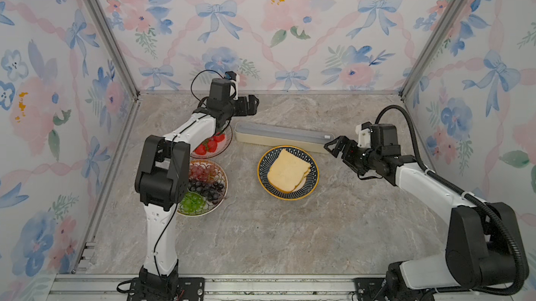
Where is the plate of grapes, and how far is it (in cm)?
(210, 183), 92.9 cm
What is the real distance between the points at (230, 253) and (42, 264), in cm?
48.9
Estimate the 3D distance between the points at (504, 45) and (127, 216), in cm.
121.5
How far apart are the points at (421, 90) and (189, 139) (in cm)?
101.5
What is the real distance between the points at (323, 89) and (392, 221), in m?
0.603
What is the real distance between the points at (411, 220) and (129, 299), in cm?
84.8
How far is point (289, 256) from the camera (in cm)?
82.3
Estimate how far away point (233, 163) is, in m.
1.018
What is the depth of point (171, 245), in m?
0.653
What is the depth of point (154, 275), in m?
0.647
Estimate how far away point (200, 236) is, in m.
0.857
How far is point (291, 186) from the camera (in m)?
0.914
